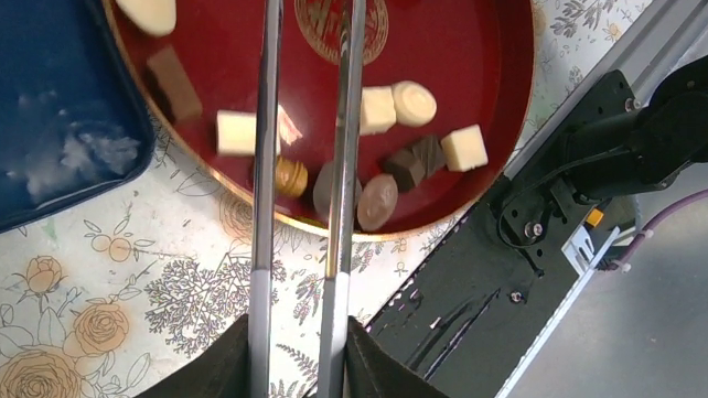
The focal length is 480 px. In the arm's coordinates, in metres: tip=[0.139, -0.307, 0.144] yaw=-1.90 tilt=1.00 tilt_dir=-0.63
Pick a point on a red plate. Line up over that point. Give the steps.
Red plate: pixel (448, 41)
Spot straight below the gripper: (202, 309)
Error right in the image ≈ 0.175 m
Error up in the image ≈ 0.196 m
Image right, in the arm's axes = (cos(yaw), sin(yaw)) = (cos(-1.90), sin(-1.90)) = (-0.323, -0.946)
Image up, in the arm's axes = (-sin(yaw), cos(yaw)) = (0.946, -0.323)
Move = error right × image right + error up × image up = 0.175 × (-0.323, -0.946) + 0.196 × (0.946, -0.323) = (0.129, -0.229) m
Goal = tip + move = (0.139, -0.307) + (0.129, -0.229) = (0.268, -0.536) m
Distance to move = √(0.129² + (-0.229)²) = 0.263 m
Lined up already (within 0.02 m)? 0.263 ≥ 0.02, so no
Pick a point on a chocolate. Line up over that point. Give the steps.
Chocolate: pixel (379, 195)
Spot straight below the gripper: (202, 309)
Error right in the image ≈ 0.099 m
Error up in the image ≈ 0.069 m
Image right, in the arm's axes = (cos(yaw), sin(yaw)) = (cos(-1.90), sin(-1.90)) = (-0.323, -0.946)
Image up, in the arm's axes = (-sin(yaw), cos(yaw)) = (0.946, -0.323)
Move = error right × image right + error up × image up = 0.099 × (-0.323, -0.946) + 0.069 × (0.946, -0.323) = (0.033, -0.116) m
Goal = tip + move = (0.139, -0.307) + (0.033, -0.116) = (0.172, -0.423) m
Distance to move = √(0.033² + (-0.116)²) = 0.121 m
Lined up already (within 0.02 m)? 0.121 ≥ 0.02, so no
